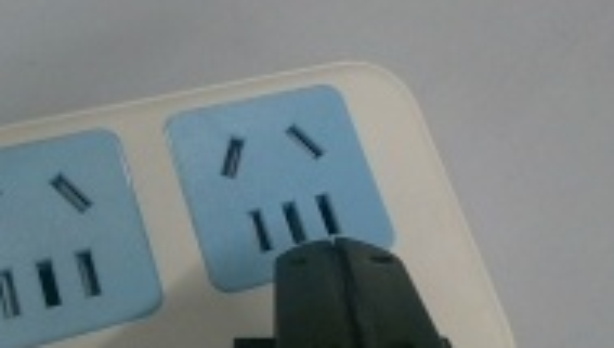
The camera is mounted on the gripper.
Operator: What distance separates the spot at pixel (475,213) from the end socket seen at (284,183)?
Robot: Taking depth into account, the spot at pixel (475,213) and the end socket seen at (284,183) are 0.061 m apart.
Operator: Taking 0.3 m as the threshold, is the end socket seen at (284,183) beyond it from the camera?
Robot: No
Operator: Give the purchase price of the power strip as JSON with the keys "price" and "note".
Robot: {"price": null, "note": "The price can't be told from the photo."}
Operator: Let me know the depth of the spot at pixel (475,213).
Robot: The spot at pixel (475,213) sits 0.168 m from the camera.
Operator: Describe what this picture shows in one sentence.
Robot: A dark gripper is positioned over a cream-coloured power strip with light blue socket panels, lying on a plain grey surface.
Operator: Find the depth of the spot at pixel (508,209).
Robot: Measured from the camera, the spot at pixel (508,209) is 0.171 m away.
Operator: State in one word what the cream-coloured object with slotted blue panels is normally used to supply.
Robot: Electricity
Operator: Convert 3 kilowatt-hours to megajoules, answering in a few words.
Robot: 10.8 megajoules
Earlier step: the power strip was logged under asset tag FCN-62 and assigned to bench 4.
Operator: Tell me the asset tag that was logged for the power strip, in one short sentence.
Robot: The asset tag is FCN-62.
